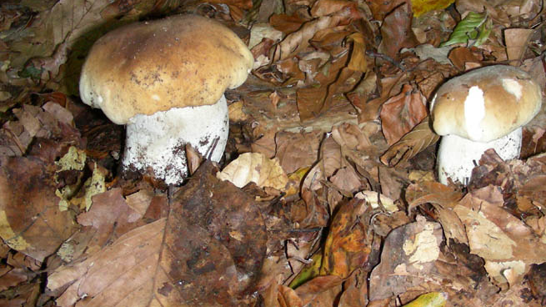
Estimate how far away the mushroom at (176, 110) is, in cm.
52.2
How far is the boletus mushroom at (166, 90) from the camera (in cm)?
52.2
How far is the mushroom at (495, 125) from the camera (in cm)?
52.0
